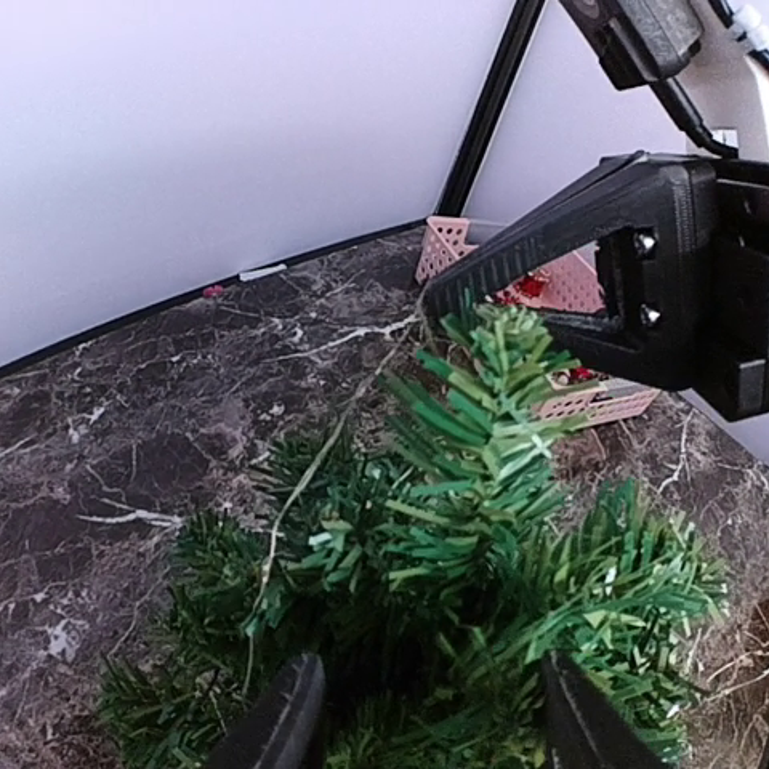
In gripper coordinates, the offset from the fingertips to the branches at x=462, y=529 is 0.7 cm to the right, 1.4 cm up and 2.9 cm forward.
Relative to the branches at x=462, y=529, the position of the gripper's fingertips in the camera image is lower.
